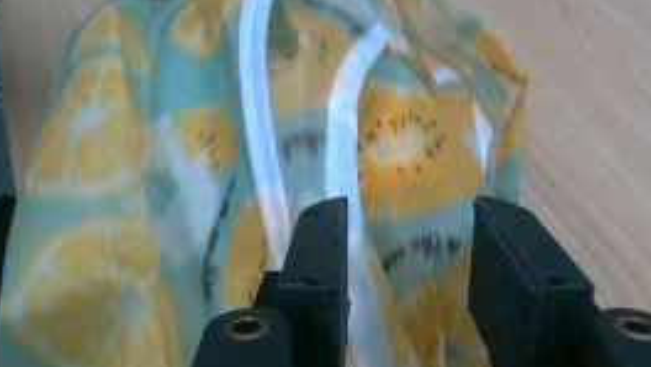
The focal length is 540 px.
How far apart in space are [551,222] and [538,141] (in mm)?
55

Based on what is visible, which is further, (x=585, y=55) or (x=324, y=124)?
(x=585, y=55)

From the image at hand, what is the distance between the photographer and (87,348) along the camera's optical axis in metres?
0.134

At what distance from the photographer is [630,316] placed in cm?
6.7

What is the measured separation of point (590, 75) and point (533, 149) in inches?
3.21

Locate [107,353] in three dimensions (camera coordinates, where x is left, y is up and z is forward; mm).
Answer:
(53, -42, 134)

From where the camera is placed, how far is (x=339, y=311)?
7.4 centimetres

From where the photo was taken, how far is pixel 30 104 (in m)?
0.314

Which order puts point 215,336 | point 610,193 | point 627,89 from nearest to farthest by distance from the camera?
point 215,336 < point 610,193 < point 627,89

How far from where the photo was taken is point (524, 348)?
0.237 feet

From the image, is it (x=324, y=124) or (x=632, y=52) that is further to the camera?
(x=632, y=52)

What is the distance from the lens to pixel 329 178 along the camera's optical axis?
13.2 cm

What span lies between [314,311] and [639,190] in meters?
0.255

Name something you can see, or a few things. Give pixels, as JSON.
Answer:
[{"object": "translucent handle strip", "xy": [343, 121]}]

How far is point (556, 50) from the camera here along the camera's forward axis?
342mm

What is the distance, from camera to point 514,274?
0.077 m

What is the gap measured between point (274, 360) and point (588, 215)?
0.239 m

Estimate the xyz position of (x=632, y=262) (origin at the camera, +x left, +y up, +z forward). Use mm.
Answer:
(-144, -37, 239)
